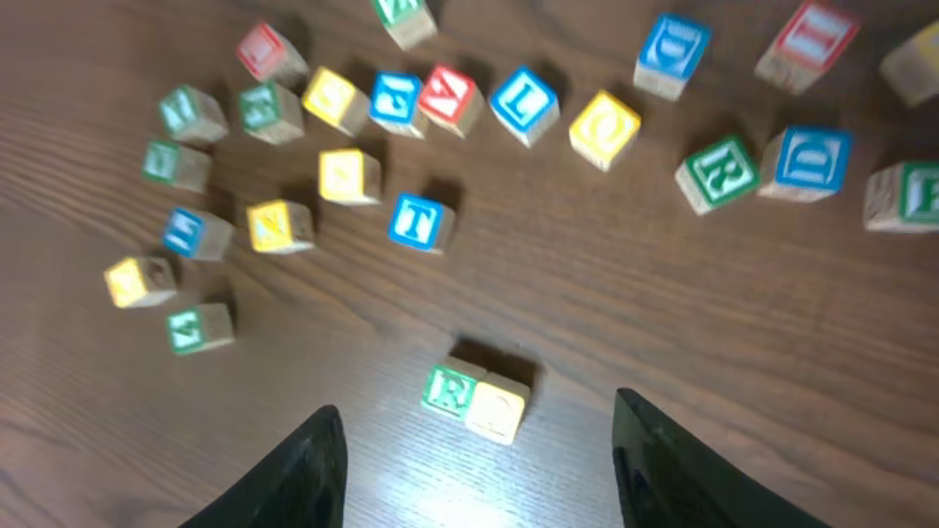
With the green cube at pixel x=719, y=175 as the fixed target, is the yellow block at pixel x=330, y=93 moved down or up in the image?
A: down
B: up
A: down
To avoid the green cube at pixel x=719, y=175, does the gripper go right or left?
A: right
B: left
B: left
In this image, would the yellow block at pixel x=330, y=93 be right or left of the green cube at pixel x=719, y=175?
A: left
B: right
A: left
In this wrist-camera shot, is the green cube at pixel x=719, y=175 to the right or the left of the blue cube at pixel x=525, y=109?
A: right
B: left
A: right
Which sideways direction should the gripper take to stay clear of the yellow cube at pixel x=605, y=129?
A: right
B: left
B: left
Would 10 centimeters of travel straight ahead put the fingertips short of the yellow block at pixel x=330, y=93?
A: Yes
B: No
A: Yes
